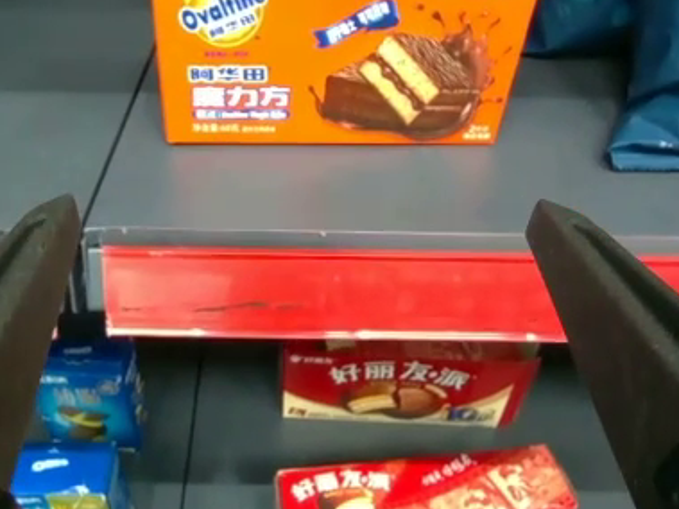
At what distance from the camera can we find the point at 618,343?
0.329ft

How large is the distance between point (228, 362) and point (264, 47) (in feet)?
1.543

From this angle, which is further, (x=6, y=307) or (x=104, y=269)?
(x=104, y=269)

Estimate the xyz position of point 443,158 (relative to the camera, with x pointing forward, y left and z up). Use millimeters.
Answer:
(321, -55, 51)

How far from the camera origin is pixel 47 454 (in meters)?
0.460

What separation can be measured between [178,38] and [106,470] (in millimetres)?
361

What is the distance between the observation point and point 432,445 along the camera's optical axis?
0.643 m

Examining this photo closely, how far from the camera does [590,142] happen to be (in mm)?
344

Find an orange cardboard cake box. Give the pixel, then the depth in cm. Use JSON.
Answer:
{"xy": [343, 29], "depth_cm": 27.6}

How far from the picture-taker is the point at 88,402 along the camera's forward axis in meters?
0.529

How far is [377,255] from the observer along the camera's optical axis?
26.0 centimetres

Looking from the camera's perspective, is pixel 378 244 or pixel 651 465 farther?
pixel 378 244

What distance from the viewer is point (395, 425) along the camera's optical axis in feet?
2.145

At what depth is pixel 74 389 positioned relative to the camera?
0.517 metres

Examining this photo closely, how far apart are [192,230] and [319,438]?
43.3 cm

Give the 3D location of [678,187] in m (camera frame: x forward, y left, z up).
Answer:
(0.313, -0.168, 0.034)

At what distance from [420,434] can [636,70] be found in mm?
436

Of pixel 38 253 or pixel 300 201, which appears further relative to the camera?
pixel 300 201
